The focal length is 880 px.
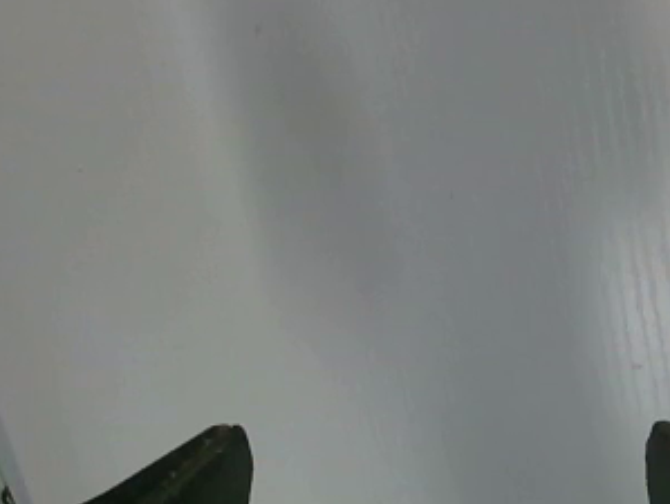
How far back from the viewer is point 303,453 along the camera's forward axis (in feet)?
1.028

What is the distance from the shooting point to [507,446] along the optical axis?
0.961 feet

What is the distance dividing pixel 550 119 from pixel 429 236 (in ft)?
0.172

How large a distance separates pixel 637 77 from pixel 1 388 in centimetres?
25.3

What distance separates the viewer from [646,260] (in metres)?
0.265

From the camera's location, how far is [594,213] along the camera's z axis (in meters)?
0.265

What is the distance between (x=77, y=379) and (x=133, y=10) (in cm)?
13.3

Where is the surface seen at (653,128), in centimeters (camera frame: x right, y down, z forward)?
(9.4, -3.7, 25.5)

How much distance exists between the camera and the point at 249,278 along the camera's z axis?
300 mm

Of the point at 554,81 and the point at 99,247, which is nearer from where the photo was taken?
the point at 554,81

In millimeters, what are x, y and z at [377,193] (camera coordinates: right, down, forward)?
(14, -18, 281)

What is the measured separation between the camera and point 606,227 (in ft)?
0.871

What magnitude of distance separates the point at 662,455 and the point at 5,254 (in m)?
0.255

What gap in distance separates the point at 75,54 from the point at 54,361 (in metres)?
0.110

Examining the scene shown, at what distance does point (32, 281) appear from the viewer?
323 millimetres

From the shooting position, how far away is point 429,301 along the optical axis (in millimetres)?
286

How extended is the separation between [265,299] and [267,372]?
0.027 meters

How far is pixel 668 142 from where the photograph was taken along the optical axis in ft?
0.834

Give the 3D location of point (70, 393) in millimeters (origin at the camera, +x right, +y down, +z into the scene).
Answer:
(-97, 53, 333)

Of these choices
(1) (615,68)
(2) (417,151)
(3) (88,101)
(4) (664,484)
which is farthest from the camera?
(3) (88,101)

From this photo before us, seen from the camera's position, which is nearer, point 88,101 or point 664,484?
point 664,484

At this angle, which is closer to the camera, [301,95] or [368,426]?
[301,95]

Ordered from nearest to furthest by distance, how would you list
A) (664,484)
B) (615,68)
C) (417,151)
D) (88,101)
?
(664,484) < (615,68) < (417,151) < (88,101)
